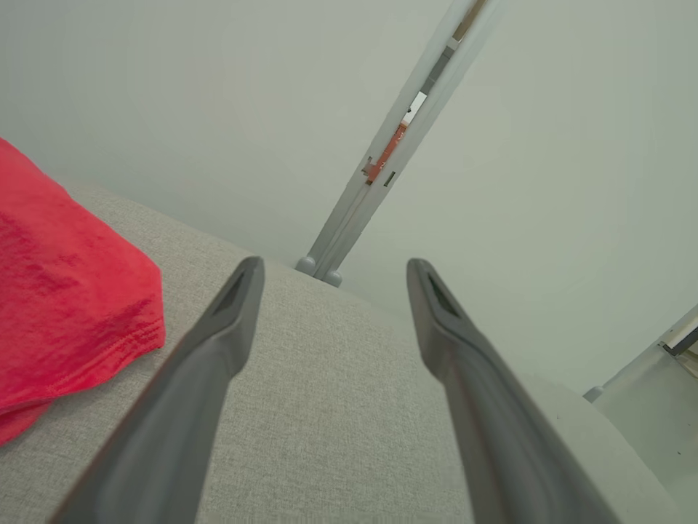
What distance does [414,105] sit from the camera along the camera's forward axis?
0.665 m

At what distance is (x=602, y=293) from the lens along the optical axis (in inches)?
36.60

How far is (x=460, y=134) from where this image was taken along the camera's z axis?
27.18 inches

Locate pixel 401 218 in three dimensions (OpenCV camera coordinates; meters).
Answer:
(0.113, -0.094, 0.770)

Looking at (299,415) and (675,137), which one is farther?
(675,137)

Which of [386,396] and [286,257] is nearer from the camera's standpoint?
[386,396]

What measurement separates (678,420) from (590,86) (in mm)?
2567

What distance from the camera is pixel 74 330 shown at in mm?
202

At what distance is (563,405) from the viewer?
1.926 ft

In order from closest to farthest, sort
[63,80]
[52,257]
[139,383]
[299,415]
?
[52,257] → [139,383] → [299,415] → [63,80]

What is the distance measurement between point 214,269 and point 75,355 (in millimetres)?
185

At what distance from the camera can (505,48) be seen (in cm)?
62.3

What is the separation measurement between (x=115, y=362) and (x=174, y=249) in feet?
0.578

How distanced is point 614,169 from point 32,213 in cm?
95.2

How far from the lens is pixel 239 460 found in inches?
9.19

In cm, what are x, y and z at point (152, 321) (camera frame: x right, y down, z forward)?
(-13.4, 4.0, 23.3)

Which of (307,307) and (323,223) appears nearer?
(307,307)

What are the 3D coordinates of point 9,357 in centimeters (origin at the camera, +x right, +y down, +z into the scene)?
(-18.7, 5.4, 17.9)

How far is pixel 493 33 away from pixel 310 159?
388 millimetres

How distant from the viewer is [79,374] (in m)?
0.203

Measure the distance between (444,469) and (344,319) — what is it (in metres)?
0.186

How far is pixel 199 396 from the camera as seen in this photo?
0.065m

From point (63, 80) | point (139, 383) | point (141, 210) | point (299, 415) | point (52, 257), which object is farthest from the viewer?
point (63, 80)
